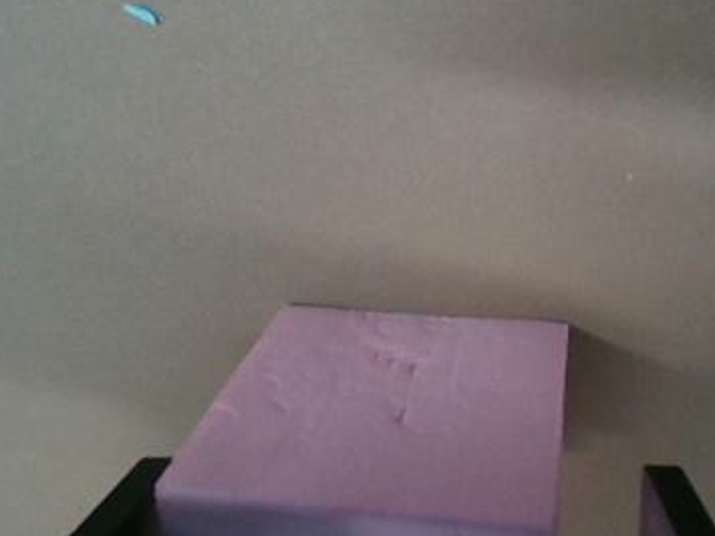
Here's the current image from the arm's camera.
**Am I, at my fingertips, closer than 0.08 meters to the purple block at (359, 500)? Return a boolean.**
true

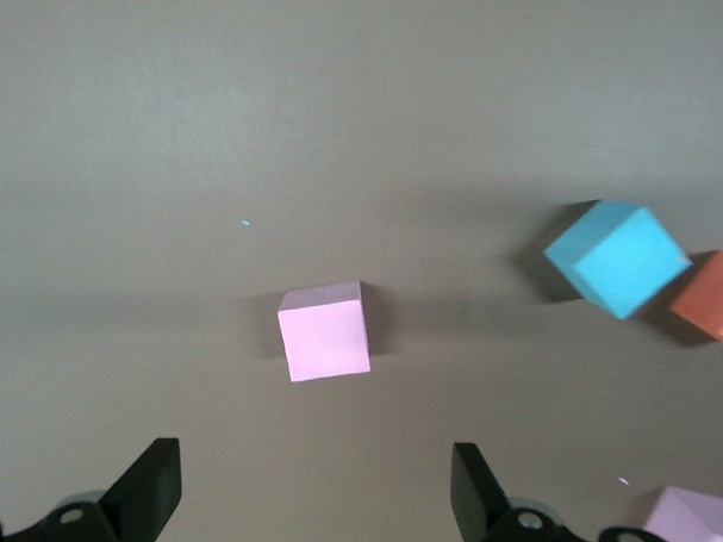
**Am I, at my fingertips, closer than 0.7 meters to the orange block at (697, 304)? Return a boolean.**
true

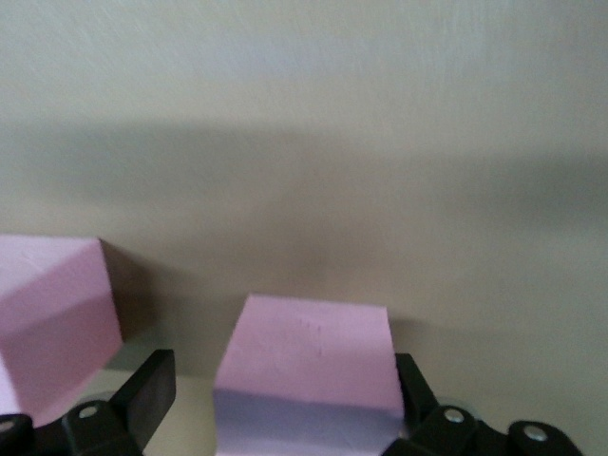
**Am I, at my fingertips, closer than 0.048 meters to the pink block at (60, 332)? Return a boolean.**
false

